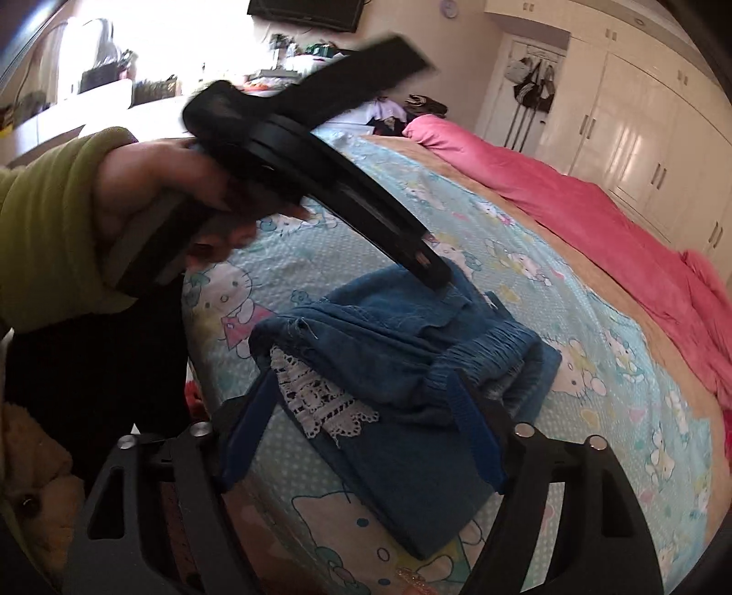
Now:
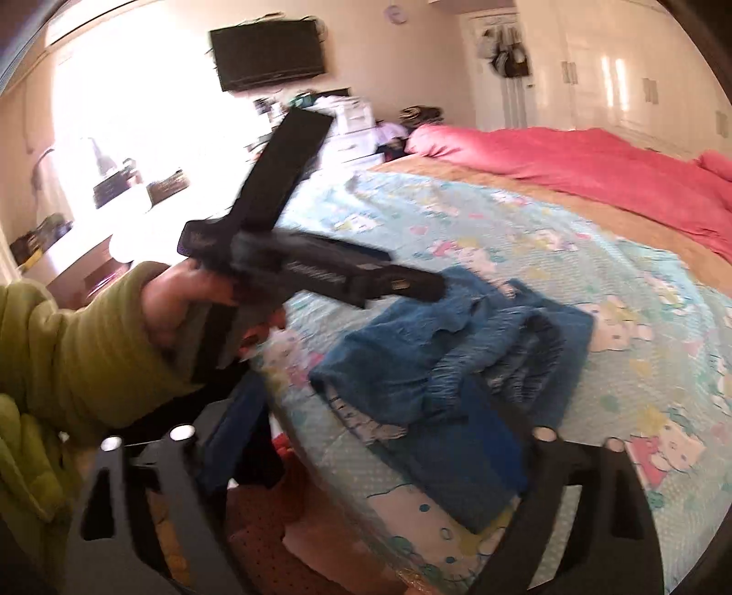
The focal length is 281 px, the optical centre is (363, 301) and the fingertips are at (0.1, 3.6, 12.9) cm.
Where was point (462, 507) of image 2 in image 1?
[410, 527]
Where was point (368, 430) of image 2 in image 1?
[313, 418]
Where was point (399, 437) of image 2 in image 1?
[352, 435]
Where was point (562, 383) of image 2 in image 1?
[528, 415]
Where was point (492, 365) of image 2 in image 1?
[495, 376]
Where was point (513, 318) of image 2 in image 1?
[519, 337]
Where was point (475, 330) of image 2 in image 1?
[471, 333]
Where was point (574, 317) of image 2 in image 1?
[549, 352]
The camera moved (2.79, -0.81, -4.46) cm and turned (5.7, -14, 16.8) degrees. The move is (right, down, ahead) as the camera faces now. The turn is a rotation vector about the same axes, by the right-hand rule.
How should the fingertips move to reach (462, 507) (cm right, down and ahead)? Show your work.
Same point in image 1: (410, 527)
Lens distortion: too large to triangulate
Depth ≈ 13.6 cm
Right of the camera ≈ 6.4 cm
Down from the camera ≈ 13.2 cm
From the fingertips = (right, down, depth) − fingertips = (6.4, 13.2, 13.6) − (0.1, 3.6, 12.9) = (6.3, 9.6, 0.7) cm
Between the fingers? no
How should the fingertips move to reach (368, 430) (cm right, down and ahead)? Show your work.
Same point in image 1: (313, 418)
Lens distortion: small
Corrected for the turn = (313, 418) rotated by (-5.7, 14, -16.8) degrees = (423, 452)
Parallax in x = 423 − 368 = 55 px
Pixels from centre = 423 − 363 = 60 px
Depth = (focal length × move right − pixels from centre × move ahead) ÷ parallax = (281 × 2.79 − 60 × (-4.46)) ÷ 55 = (783.99 − (-267.6)) ÷ 55 = 1051.59 ÷ 55 = 19.1 cm
Right of the camera ≈ 0.4 cm
Down from the camera ≈ 9.4 cm
From the fingertips = (right, down, depth) − fingertips = (0.4, 9.4, 19.1) − (0.1, 3.6, 12.9) = (0.3, 5.8, 6.2) cm
Between the fingers? no
